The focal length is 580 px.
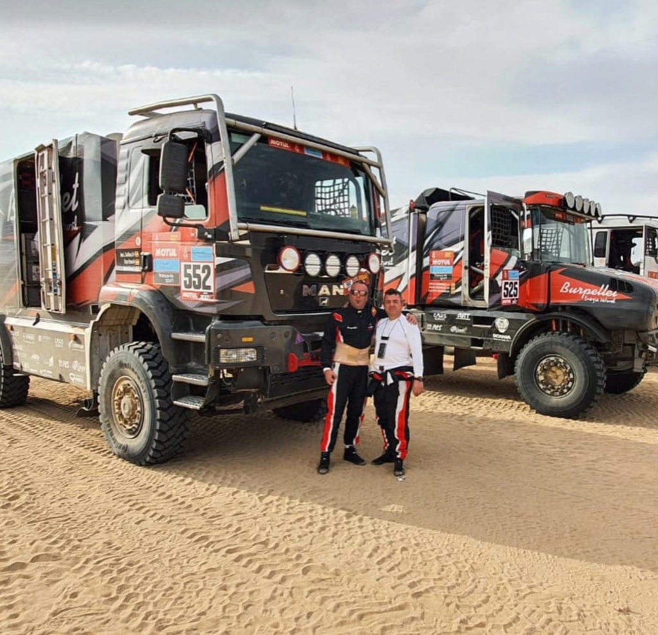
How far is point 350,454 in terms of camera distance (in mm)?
5332

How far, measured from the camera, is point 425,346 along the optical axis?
9008 millimetres

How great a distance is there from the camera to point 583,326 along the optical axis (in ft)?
24.1

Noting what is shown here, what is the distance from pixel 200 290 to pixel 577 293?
5.04 m

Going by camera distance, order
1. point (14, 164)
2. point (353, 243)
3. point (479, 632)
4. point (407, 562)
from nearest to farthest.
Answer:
point (479, 632) < point (407, 562) < point (353, 243) < point (14, 164)

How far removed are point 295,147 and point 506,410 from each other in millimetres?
4555

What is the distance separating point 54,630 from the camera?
279 cm

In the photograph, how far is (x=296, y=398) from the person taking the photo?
532 cm

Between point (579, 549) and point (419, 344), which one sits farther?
point (419, 344)

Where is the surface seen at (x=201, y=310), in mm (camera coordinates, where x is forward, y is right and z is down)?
(4695, -1028, -54)

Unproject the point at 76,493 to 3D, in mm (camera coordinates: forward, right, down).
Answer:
(4484, -1946, 1353)

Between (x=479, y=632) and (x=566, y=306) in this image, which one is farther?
(x=566, y=306)

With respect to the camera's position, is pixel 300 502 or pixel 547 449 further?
pixel 547 449

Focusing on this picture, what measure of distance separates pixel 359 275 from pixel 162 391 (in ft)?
6.85

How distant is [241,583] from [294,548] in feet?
1.64

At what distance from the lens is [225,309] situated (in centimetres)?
459

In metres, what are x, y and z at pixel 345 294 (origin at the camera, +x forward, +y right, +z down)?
(5.53, 0.16, -0.22)

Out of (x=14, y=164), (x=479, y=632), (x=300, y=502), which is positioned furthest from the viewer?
(x=14, y=164)

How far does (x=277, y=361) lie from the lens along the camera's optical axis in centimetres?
475

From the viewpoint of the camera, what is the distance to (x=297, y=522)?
4.01 metres

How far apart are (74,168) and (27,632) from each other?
15.2 ft

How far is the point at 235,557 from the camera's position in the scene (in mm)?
3488

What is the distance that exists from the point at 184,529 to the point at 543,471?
3170mm
